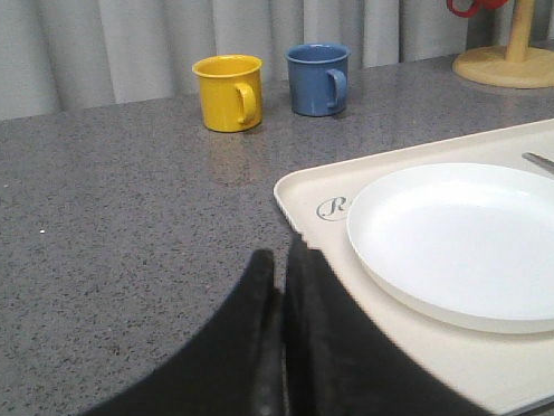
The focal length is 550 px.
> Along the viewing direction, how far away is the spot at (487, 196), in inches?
17.4
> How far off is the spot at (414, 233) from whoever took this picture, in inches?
16.2
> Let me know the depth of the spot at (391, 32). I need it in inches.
29.6
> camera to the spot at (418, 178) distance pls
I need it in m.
0.457
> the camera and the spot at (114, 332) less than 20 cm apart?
Nope
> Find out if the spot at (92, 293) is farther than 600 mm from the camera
Nope
